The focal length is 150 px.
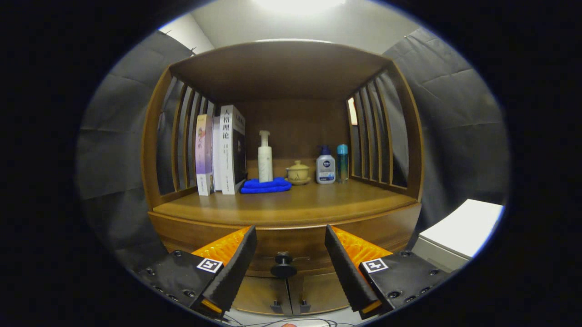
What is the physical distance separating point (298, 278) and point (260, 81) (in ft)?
1.855

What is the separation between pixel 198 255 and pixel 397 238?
315 mm

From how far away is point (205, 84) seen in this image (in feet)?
1.036

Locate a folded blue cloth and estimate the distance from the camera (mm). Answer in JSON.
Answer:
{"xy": [266, 185], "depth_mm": 382}

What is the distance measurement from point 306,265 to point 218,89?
1.899 ft

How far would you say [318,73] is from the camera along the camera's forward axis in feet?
1.092

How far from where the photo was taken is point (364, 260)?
0.076 metres

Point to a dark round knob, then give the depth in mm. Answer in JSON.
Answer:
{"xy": [283, 265], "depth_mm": 157}

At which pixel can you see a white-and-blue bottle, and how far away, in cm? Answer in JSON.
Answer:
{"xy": [325, 167], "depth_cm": 46.3}

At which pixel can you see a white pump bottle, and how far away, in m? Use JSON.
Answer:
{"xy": [265, 159], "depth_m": 0.432}

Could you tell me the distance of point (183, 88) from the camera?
263 mm

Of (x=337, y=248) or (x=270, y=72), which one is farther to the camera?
(x=270, y=72)

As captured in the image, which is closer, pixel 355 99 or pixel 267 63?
pixel 267 63

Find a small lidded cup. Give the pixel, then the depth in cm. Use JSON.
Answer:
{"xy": [298, 172], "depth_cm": 45.3}

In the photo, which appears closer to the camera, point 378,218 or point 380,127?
point 378,218

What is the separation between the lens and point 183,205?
0.245 meters

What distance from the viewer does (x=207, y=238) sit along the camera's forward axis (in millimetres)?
186

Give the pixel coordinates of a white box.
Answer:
(459, 231)

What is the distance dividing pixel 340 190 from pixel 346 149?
0.171 m

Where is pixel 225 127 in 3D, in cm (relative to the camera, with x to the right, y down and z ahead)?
(-17.7, -12.4, 34.2)

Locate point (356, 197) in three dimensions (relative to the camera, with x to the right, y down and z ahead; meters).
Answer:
(0.135, 0.069, 0.300)

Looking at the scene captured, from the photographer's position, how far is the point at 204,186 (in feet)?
1.079

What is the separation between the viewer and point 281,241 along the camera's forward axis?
193 mm
